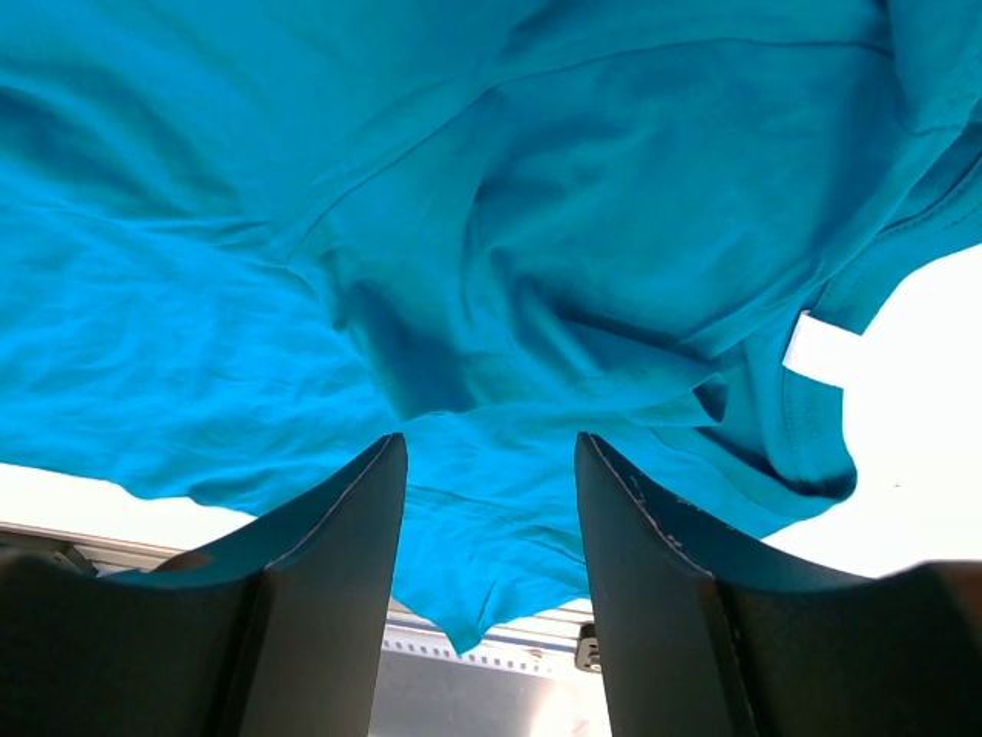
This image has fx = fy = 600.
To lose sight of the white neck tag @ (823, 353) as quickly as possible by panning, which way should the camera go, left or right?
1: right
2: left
2
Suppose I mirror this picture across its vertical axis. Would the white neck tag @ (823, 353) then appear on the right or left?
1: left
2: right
1
